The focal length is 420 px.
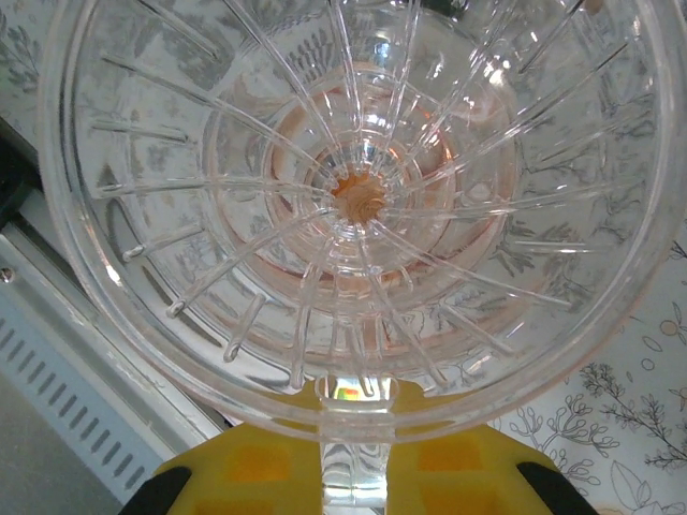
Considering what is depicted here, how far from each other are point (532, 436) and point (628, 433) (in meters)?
0.049

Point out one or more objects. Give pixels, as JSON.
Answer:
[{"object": "clear dripper", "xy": [354, 204]}]

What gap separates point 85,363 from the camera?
27.5cm

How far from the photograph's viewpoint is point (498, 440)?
6.9cm

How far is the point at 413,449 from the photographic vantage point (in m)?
0.071

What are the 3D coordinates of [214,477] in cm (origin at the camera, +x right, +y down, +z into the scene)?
(-1.9, 3.2, 6.0)

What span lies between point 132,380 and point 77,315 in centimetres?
5.9

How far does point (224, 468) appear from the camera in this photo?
6.2 centimetres

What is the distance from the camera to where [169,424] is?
262 millimetres

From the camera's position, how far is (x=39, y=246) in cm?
28.8

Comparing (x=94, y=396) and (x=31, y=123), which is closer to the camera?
(x=94, y=396)

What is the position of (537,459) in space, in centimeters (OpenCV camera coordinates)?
(2.9, 3.1, 6.3)

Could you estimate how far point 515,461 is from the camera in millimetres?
63

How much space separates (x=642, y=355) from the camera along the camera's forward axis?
0.224 metres

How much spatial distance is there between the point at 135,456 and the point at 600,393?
281 millimetres

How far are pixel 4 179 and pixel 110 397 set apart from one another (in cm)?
16.4

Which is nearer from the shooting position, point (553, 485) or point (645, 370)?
point (553, 485)

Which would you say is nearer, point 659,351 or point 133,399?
point 659,351
